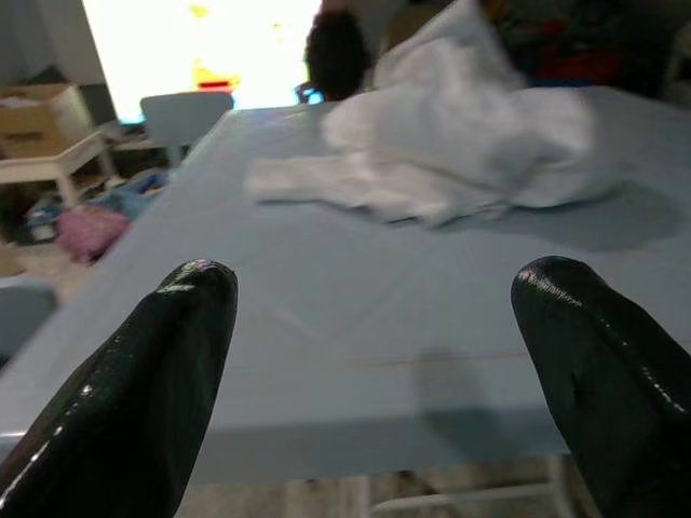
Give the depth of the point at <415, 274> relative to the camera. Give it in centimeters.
29.5
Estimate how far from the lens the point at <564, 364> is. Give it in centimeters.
8.2
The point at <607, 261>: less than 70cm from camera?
Yes
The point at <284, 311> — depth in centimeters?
26.7
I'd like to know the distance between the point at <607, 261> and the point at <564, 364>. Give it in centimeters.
25.9
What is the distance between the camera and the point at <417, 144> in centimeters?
31.4
